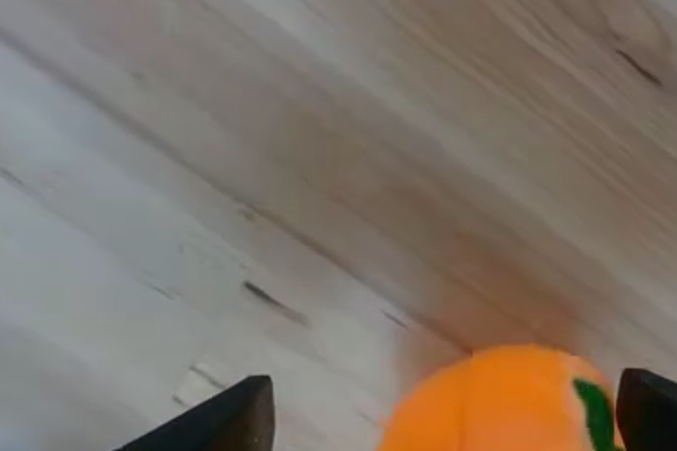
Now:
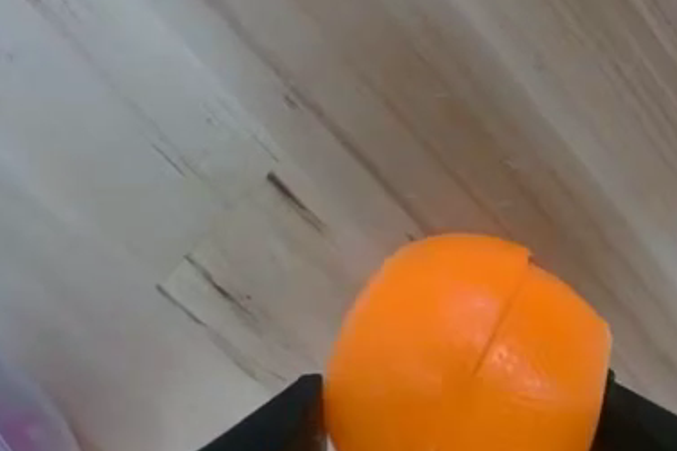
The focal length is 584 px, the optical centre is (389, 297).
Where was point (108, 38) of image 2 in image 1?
[77, 195]
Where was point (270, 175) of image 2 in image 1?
[245, 282]
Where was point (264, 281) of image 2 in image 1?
[263, 376]
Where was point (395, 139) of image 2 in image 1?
[350, 228]
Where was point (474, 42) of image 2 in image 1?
[402, 125]
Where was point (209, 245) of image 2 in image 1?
[207, 353]
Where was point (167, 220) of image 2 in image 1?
[166, 339]
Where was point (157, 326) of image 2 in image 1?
hidden
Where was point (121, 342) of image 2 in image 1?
hidden
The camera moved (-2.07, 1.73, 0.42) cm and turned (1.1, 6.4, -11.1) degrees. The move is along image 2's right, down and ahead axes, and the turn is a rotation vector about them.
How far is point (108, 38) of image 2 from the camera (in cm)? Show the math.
Same point in image 1: (77, 195)
Lens distortion: small
With the camera's turn undone = (77, 195) rotated by (-1.1, -6.4, 11.1) degrees = (16, 132)
Disparity in y = 132 − 38 = 94 px
Pixels from centre = 132 − 297 = -165 px
Depth = (focal length × move down − pixels from centre × move ahead) / disparity = (584 × 1.73 − (-165) × 0.42) / 94 = (1010.32 − (-69.3)) / 94 = 1079.62 / 94 = 11.5 cm
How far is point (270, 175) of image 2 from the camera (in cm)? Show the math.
Same point in image 1: (245, 282)
Lens distortion: small
With the camera's turn undone = (245, 282) rotated by (-1.1, -6.4, 11.1) degrees = (179, 258)
Disparity in x = 179 − 270 = -91 px
Pixels from centre = 179 − 389 = -210 px
Depth = (focal length × move right − pixels from centre × move ahead) / disparity = (584 × (-2.07) − (-210) × 0.42) / (-91) = (-1208.88 − (-88.2)) / (-91) = -1120.68 / (-91) = 12.3 cm
